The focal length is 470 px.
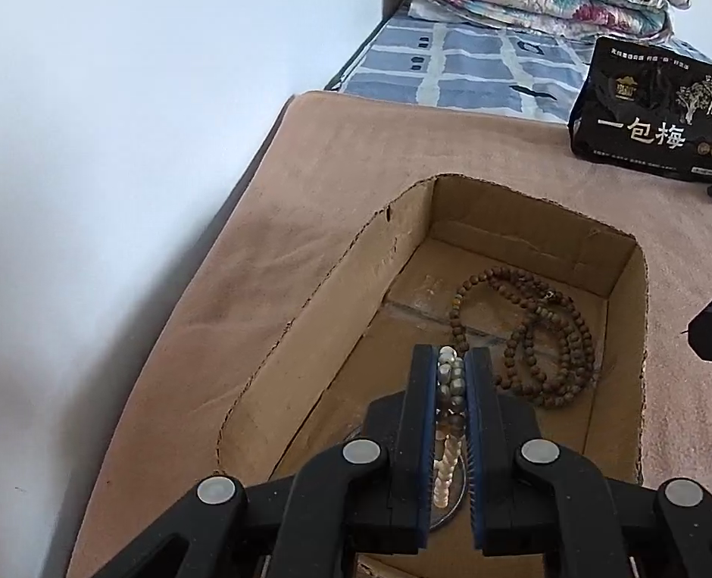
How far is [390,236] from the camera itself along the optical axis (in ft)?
1.036

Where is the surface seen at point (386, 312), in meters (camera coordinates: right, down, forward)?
(0.021, 0.016, 0.319)

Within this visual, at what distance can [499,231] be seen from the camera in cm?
33.9

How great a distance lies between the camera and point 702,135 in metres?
0.410

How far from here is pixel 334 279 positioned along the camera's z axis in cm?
26.5

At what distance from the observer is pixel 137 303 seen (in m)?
0.314

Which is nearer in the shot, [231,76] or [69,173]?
[69,173]

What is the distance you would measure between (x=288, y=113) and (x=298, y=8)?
0.466 feet

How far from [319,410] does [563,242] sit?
208 mm

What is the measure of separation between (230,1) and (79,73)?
19.6cm

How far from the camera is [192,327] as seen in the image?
1.030ft

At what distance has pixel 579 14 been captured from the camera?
90.8 centimetres

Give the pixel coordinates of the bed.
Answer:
[710,370]

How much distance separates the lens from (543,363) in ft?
0.923

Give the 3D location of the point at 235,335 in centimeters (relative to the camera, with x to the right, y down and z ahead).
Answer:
(-8.3, 3.2, 31.1)

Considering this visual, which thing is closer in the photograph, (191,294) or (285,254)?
(191,294)

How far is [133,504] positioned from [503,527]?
23.9 centimetres

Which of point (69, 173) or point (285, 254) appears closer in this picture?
point (69, 173)
